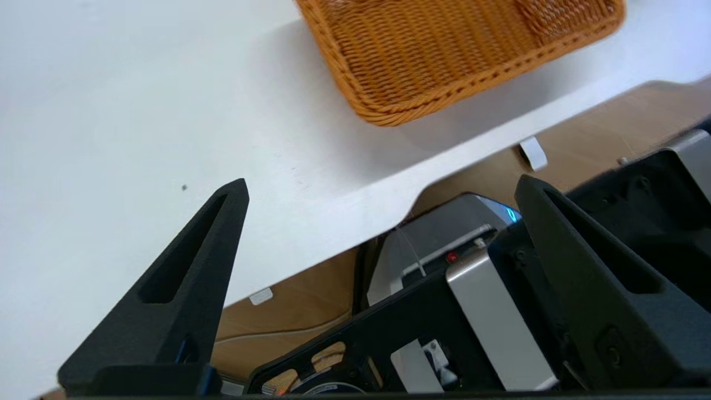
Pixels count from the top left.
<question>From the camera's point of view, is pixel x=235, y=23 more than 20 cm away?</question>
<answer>Yes</answer>
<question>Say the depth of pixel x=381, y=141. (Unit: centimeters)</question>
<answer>38.9</answer>
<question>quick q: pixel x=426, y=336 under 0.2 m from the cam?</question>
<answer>No</answer>
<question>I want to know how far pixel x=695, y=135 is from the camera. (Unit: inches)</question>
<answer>15.8</answer>
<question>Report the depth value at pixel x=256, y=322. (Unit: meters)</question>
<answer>1.035</answer>
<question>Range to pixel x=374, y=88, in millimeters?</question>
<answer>386</answer>
